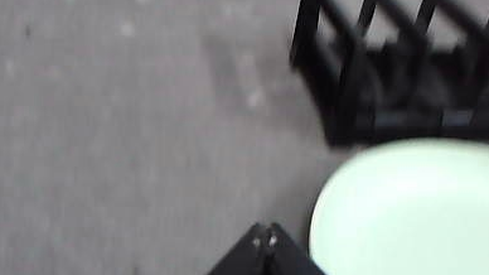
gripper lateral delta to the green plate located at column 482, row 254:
12cm to the right.
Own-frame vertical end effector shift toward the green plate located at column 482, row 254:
Down.
